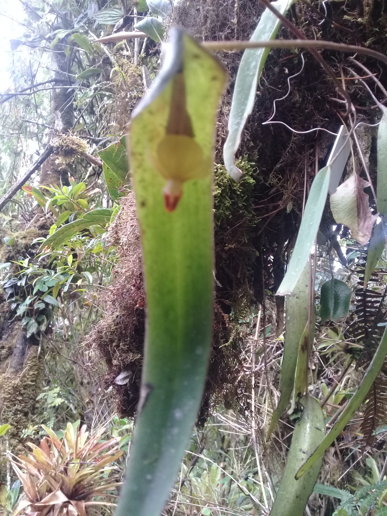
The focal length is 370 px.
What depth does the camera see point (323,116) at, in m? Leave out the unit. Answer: 0.509
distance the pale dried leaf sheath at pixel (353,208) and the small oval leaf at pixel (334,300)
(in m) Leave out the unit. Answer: 0.151
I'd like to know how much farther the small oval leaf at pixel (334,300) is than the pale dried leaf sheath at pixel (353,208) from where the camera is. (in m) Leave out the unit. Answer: 0.101
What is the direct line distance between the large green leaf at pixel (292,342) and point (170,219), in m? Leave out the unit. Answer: 0.295
